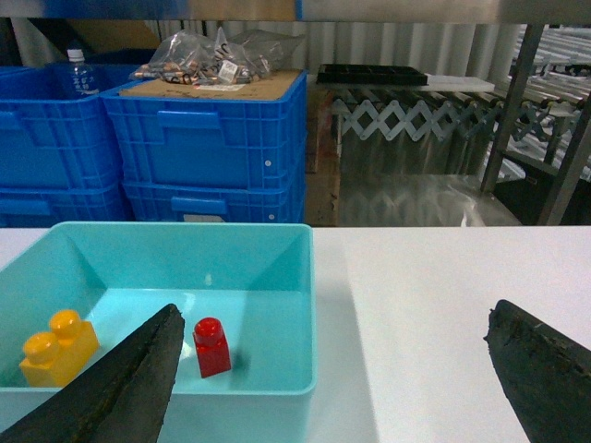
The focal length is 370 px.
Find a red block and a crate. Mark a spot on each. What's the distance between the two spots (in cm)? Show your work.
Red block: pixel (208, 334), depth ≈ 35.7 cm
Crate: pixel (245, 276), depth ≈ 48.4 cm
Gap across the image ≈ 4.4 cm
Depth gap = 48.4 − 35.7 = 12.7 cm
Straight-line distance = √(gap across the image² + depth gap²) = √(4.4² + 12.7²) = 13.4 cm
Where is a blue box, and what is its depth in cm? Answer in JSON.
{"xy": [58, 142], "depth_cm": 62.1}
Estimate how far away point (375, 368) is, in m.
0.400
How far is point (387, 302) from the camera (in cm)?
49.0
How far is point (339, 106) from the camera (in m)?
1.454
